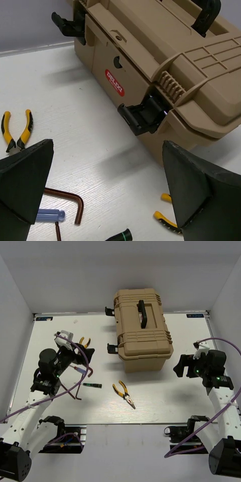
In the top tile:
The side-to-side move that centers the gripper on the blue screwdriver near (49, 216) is 10.0 cm to the left.
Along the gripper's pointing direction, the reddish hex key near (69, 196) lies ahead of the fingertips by 3.7 cm.
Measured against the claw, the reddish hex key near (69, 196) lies left.
